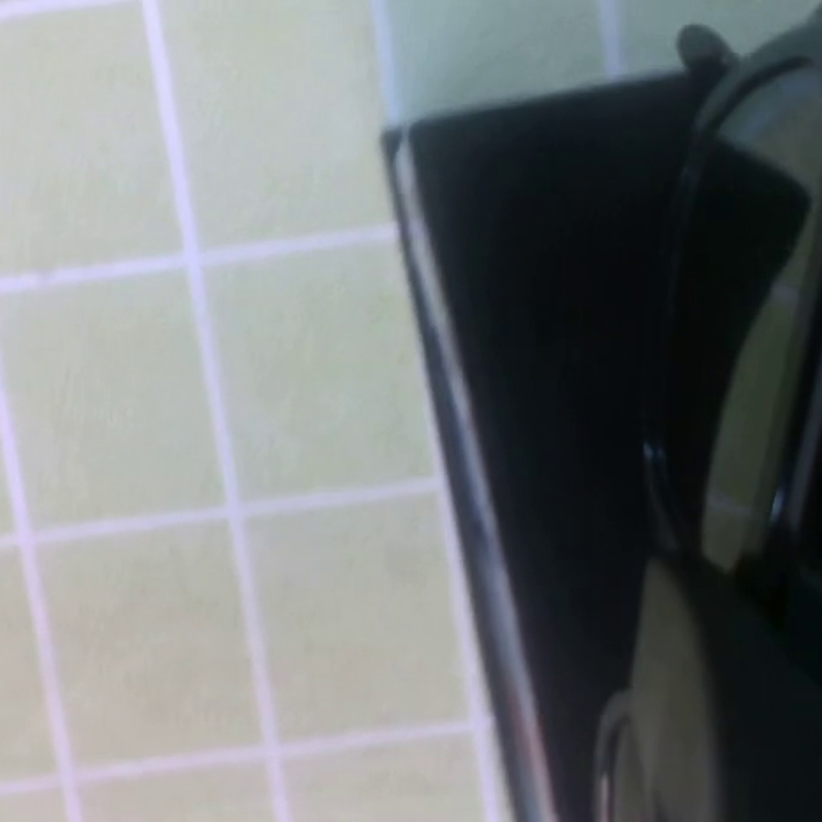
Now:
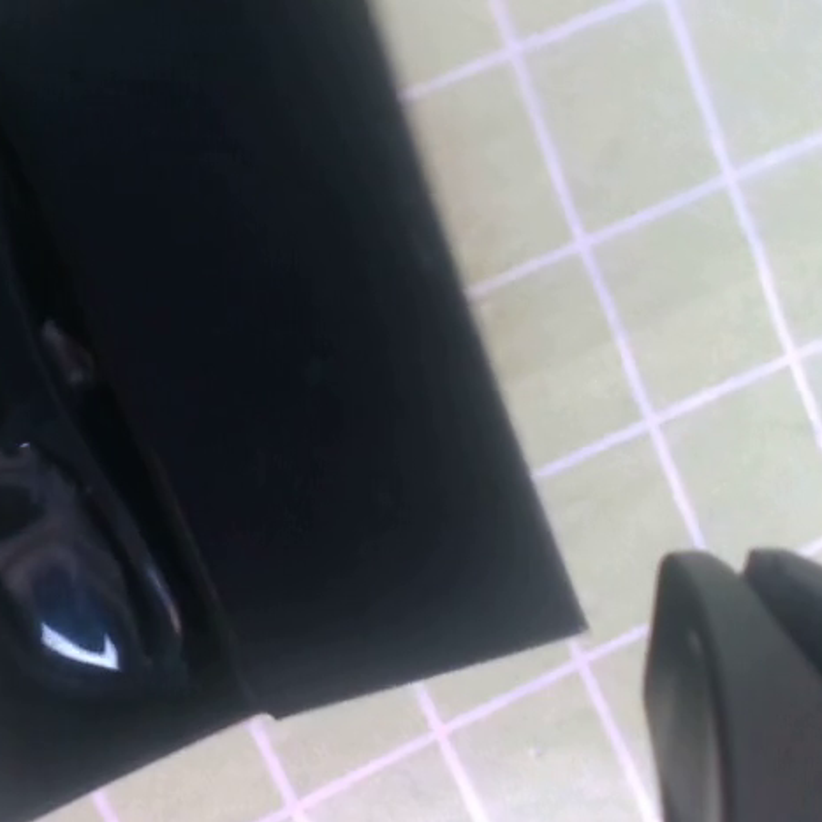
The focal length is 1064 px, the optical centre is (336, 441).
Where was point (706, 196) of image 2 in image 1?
out of view
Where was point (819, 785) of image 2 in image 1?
on the gripper
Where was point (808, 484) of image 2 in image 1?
out of view
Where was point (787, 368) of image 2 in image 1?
out of view
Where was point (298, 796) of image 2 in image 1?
out of view
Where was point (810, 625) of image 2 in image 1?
on the gripper
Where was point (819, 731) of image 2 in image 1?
on the gripper
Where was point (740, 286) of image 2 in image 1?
out of view
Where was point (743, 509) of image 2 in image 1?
out of view
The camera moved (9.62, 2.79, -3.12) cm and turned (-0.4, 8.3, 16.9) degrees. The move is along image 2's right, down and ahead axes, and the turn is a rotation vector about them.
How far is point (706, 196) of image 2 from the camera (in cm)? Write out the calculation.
In image 1: out of view, so can't triangulate
Estimated depth ≈ 29.1 cm
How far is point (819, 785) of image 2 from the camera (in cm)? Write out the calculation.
In image 1: it moves with the camera, so can't triangulate
Estimated depth ≈ 7.0 cm
